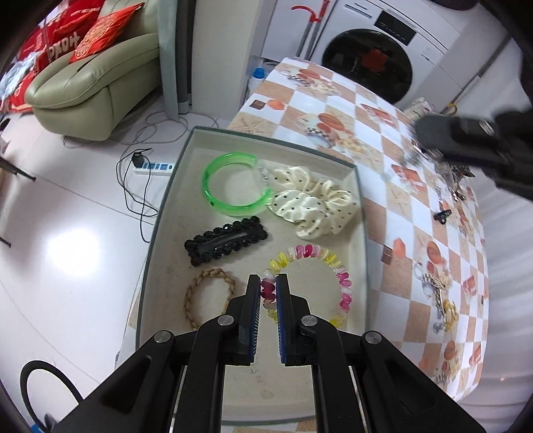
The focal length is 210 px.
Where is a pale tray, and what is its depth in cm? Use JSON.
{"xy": [267, 391], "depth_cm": 15.4}
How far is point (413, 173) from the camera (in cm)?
34.0
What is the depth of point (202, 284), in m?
0.18
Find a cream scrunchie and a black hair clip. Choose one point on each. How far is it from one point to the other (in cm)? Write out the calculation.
Cream scrunchie: at (320, 208), depth ~ 20.1 cm
Black hair clip: at (208, 247), depth ~ 18.6 cm
Offset across the image ~ 11.5 cm
Depth offset = 20.1 - 18.6 = 1.5 cm
Straight-line distance = sqrt(offset across the image**2 + depth offset**2) = sqrt(11.5**2 + 1.5**2) = 11.6 cm
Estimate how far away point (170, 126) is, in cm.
90.1
